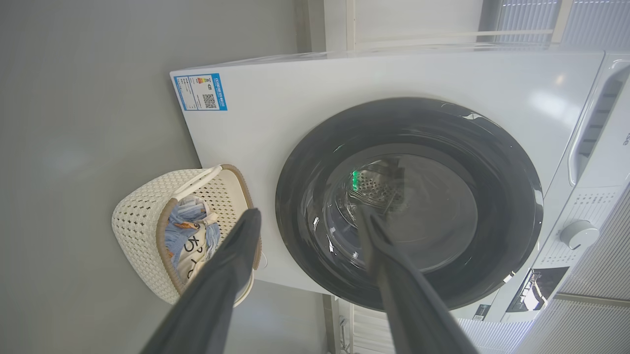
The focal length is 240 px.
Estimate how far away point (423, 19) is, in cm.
75.9
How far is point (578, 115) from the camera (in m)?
0.309
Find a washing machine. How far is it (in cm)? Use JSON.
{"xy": [464, 136], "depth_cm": 34.4}
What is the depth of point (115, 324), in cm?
38.6
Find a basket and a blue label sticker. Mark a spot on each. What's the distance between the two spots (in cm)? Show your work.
Basket: at (141, 240), depth ≈ 34.8 cm
Blue label sticker: at (200, 89), depth ≈ 43.4 cm
Offset in the image plane ≈ 25.3 cm
Depth offset = 43.4 − 34.8 = 8.6 cm
Distance = √(offset in the image plane² + depth offset²) = √(25.3² + 8.6²) = 26.7 cm
